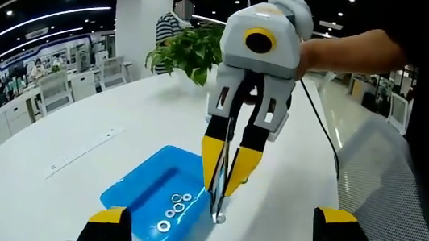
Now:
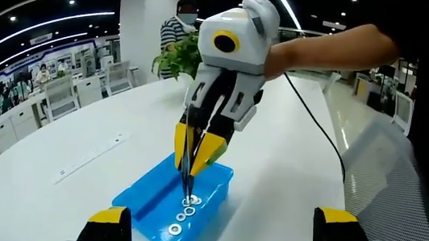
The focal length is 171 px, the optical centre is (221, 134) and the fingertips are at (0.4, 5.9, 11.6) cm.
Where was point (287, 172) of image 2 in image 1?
[281, 170]
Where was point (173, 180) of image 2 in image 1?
[164, 175]
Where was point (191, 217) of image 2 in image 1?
[180, 213]
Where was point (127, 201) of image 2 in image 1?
[115, 197]
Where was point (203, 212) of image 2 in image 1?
[193, 209]
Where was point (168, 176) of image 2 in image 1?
[159, 171]
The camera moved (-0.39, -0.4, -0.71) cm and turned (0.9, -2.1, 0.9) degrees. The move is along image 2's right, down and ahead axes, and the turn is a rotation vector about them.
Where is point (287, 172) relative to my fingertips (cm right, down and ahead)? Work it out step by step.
Match in image 1: (281, 170)
Lens distortion: small
With the camera's turn undone = (281, 170) rotated by (-0.9, 2.1, -0.9) degrees = (289, 172)
Disparity in x = 289 - 287 = 2 px, too small to triangulate
Estimated depth ≈ 34.5 cm
Right of the camera ≈ 14.3 cm
Down from the camera ≈ 8.4 cm
Offset = (right, down, depth) - fingertips = (14.3, 8.4, 34.5) - (0.4, 5.9, 11.6) = (13.9, 2.5, 22.9) cm
Would the fingertips close on that exact spot? no
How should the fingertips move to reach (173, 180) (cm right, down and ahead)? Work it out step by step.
Match in image 1: (164, 175)
Lens distortion: small
With the camera's turn undone = (164, 175) rotated by (-0.9, 2.1, -0.9) degrees = (171, 178)
Disparity in x = 171 - 173 = -2 px, too small to triangulate
Estimated depth ≈ 31.2 cm
Right of the camera ≈ -9.2 cm
Down from the camera ≈ 8.9 cm
Offset = (right, down, depth) - fingertips = (-9.2, 8.9, 31.2) - (0.4, 5.9, 11.6) = (-9.6, 3.0, 19.6) cm
Would the fingertips close on that exact spot? no
